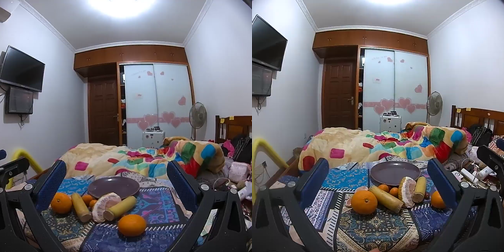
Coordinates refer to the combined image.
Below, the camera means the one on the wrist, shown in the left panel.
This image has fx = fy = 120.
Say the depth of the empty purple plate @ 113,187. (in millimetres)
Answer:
~441 mm
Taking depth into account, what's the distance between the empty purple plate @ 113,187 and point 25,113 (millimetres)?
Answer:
~1327 mm
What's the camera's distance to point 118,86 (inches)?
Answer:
~91 in
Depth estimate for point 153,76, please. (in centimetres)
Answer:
~225 cm
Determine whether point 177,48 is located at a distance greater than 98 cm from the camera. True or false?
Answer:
True
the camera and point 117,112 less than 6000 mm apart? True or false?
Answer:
True
